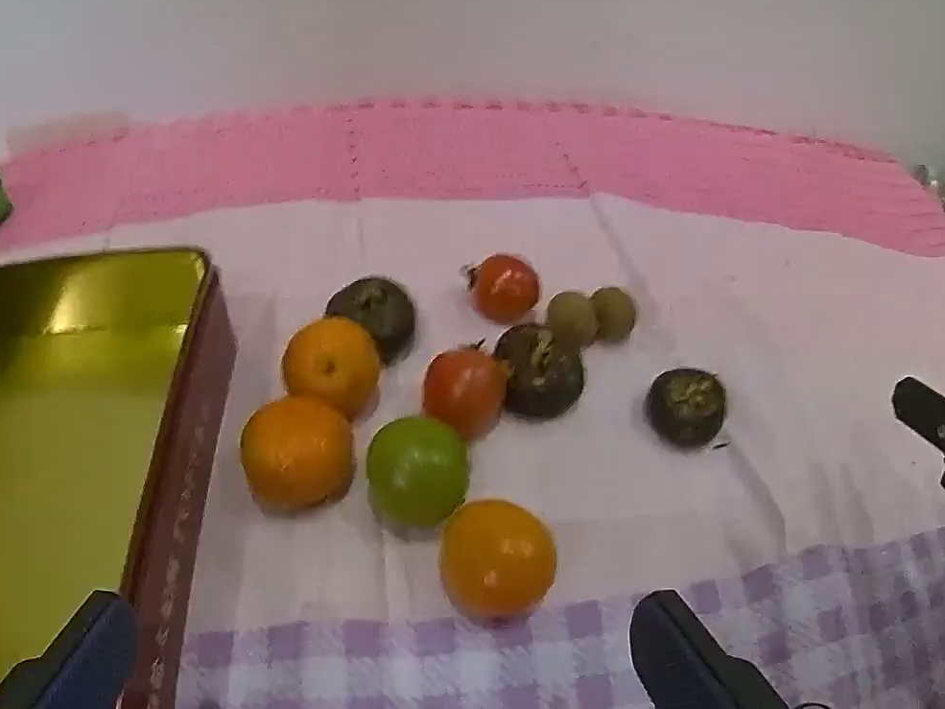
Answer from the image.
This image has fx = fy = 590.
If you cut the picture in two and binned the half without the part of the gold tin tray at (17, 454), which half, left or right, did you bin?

right

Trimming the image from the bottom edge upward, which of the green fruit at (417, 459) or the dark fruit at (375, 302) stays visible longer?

the dark fruit

